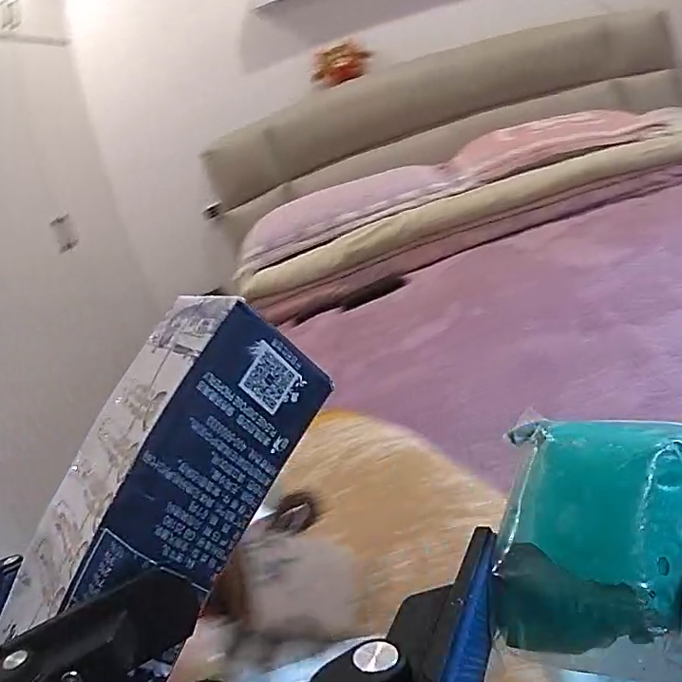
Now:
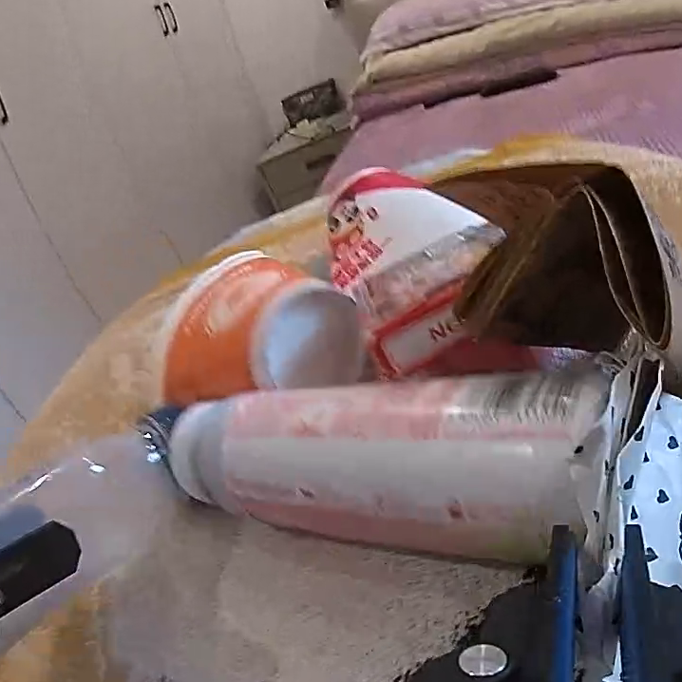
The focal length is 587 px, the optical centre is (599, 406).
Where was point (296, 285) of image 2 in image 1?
hidden
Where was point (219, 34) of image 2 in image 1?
[115, 246]
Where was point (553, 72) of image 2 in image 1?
[402, 278]
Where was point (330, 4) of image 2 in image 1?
[210, 213]
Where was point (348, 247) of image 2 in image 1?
hidden
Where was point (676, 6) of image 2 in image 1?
[510, 193]
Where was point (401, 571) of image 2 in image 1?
out of view
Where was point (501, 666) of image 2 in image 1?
on the gripper
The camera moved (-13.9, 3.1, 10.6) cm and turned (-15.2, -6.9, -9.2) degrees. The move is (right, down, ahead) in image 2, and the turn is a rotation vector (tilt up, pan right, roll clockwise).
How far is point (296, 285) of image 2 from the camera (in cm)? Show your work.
Same point in image 1: hidden, so can't triangulate
Depth by eye: about 19.8 cm
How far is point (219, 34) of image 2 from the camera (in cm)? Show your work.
Same point in image 1: (115, 246)
Lens distortion: too large to triangulate
Depth by eye: about 150.3 cm
